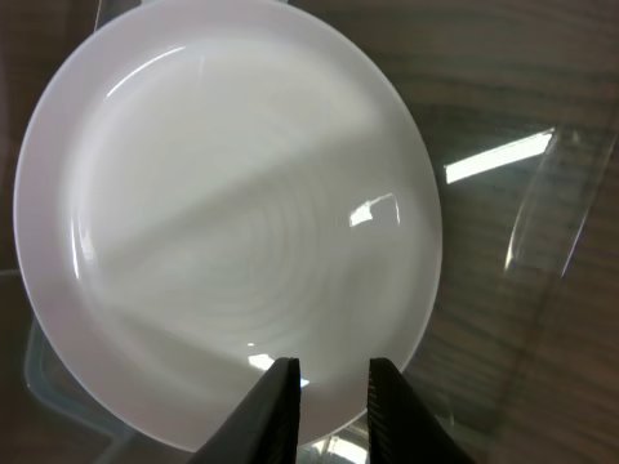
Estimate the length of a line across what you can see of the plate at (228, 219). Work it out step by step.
Real span ≈ 19.1 cm
Edges: (14, 225), (440, 225)
Apparent span = 440 − 14 = 426 px
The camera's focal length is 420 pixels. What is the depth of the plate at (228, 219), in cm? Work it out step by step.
Distance from the camera = focal length × real span ÷ apparent span = 420 × 19.1 ÷ 426 = 18.8 cm
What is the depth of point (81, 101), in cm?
18.4
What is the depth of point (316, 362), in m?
0.187
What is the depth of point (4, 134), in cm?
23.0
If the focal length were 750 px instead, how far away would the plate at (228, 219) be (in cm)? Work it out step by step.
Distance from the camera = focal length × real span ÷ apparent span = 750 × 19.1 ÷ 426 = 33.6 cm
